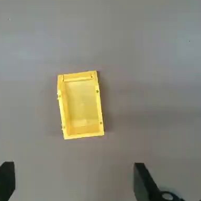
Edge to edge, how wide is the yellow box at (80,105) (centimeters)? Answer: Approx. 11.7 centimeters
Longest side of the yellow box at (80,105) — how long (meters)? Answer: Approx. 0.186 meters
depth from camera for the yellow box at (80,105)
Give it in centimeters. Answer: Approx. 63.2 centimeters
